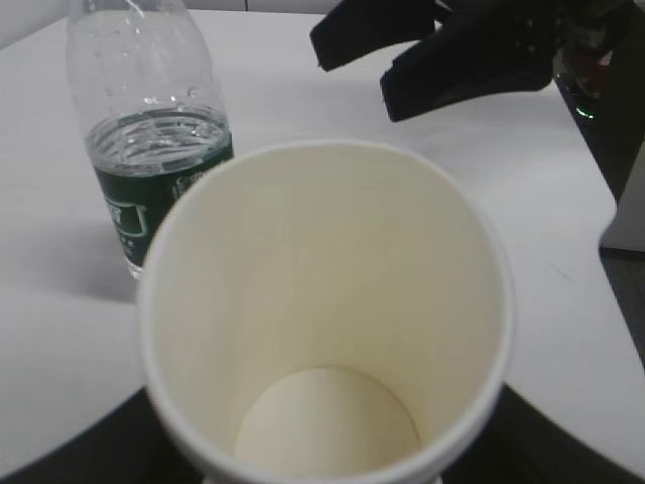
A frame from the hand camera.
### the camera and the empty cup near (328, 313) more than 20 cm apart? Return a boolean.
false

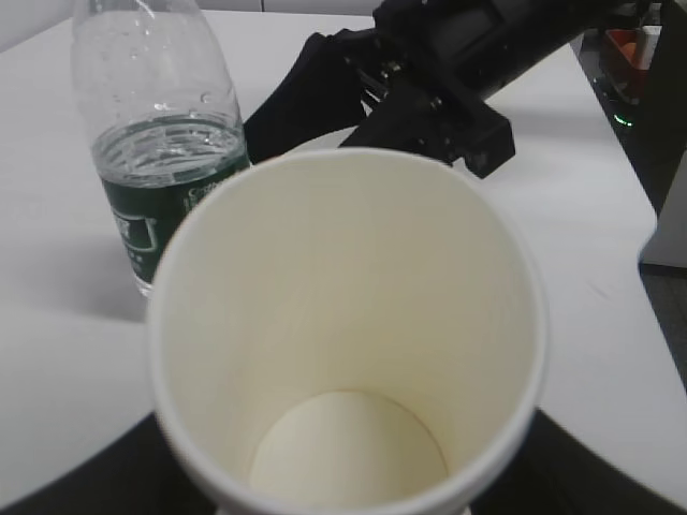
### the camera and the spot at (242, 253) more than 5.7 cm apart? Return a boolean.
true

